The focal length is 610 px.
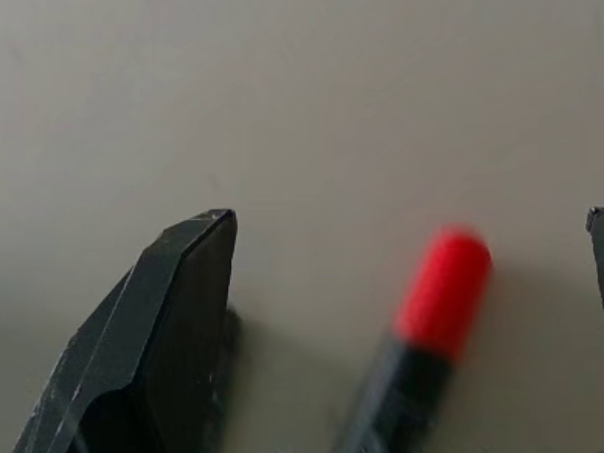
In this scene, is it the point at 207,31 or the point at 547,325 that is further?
the point at 207,31

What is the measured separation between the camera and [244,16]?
0.212 meters

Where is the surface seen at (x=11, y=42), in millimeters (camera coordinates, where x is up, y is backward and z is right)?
(68, -233, -106)

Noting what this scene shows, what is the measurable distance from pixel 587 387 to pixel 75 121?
0.176 metres

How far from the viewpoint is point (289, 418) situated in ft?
0.520

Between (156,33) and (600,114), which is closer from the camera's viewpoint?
(600,114)

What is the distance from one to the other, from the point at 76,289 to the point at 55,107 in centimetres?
6.8

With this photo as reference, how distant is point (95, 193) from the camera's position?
0.199 metres

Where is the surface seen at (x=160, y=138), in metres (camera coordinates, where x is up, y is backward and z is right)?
(0.028, -0.201, -0.045)

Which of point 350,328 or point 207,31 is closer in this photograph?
point 350,328

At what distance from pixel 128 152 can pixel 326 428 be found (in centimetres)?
10.7

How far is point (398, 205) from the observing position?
173 mm

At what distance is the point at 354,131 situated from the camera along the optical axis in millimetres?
185

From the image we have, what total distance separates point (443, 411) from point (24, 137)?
16.2cm

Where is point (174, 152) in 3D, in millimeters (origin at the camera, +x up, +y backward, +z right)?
(23, -198, -40)

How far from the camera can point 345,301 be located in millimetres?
166

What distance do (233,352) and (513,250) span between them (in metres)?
0.080

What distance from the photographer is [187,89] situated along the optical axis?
8.10 inches

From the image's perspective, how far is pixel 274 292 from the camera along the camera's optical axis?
0.564 feet

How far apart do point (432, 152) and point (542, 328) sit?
0.058 m

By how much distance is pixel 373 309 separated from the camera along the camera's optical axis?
0.163 meters
